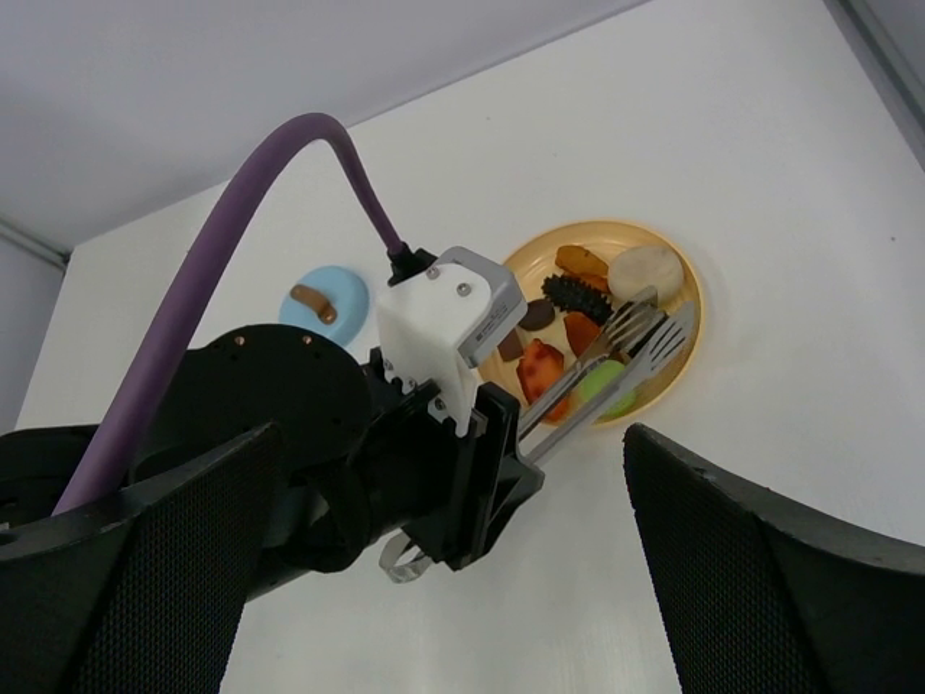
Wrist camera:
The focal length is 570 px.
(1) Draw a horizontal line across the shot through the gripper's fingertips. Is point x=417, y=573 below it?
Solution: Yes.
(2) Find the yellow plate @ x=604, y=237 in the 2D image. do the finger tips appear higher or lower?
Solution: In the 2D image, the finger tips appear lower than the yellow plate @ x=604, y=237.
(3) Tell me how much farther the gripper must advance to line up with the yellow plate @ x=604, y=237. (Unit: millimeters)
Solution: It's 333 millimeters.
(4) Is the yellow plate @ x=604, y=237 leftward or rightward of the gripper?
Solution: It's right for the yellow plate @ x=604, y=237.
